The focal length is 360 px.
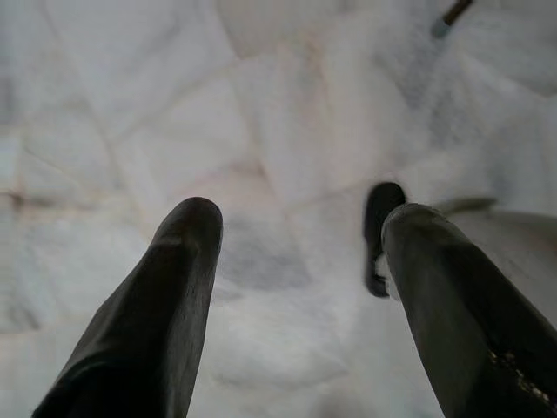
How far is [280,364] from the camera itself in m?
0.665

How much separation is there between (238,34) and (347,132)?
0.264 m

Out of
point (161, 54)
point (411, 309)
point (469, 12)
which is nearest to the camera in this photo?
point (411, 309)

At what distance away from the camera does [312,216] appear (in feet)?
2.080

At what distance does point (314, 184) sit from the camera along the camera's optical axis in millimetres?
629

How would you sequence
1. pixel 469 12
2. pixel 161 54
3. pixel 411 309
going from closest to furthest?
pixel 411 309
pixel 469 12
pixel 161 54

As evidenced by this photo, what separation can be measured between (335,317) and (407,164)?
0.993ft

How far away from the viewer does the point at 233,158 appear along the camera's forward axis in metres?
0.647

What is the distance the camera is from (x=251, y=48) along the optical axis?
62.5 cm

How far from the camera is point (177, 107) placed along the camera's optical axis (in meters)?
0.660

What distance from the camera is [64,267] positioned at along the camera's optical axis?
74.0 cm

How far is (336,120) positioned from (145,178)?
37.6 centimetres

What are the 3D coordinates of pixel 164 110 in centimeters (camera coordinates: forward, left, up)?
(66.4, 21.6, 18.4)

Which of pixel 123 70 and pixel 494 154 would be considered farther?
pixel 123 70

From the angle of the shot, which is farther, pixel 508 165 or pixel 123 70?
pixel 123 70

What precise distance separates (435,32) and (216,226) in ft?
2.050

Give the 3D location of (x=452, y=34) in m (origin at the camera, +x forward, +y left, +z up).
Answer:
(0.571, -0.286, 0.284)

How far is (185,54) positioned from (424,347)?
68.2cm

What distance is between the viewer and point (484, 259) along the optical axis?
0.070 m

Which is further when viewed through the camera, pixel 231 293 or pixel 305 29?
pixel 231 293

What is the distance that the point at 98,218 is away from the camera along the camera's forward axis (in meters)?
0.707

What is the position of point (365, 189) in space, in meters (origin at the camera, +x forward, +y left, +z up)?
(0.615, -0.152, 0.032)

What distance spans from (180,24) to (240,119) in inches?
8.22
